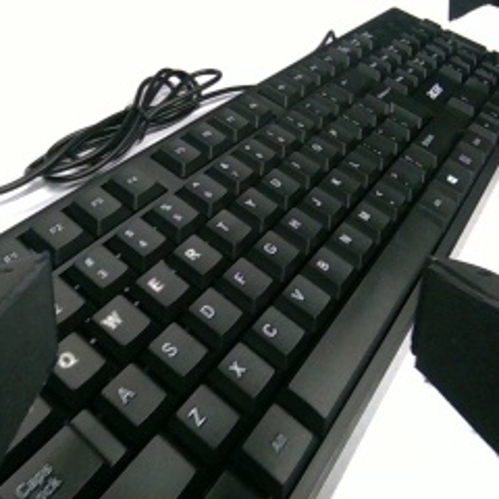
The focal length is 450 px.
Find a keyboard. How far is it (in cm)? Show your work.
Location: (240, 248)
Opposite edges: (145, 150), (333, 464)
Size in the image = √((333 − 145)² + (464 − 150)²) = 366 px
Real size ≈ 13.9 cm
Distance = focal length × real size ÷ size in the image = 450 × 13.9 ÷ 366 = 17.1 cm
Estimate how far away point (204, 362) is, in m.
0.137
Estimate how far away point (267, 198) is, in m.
0.187
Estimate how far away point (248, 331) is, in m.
0.148
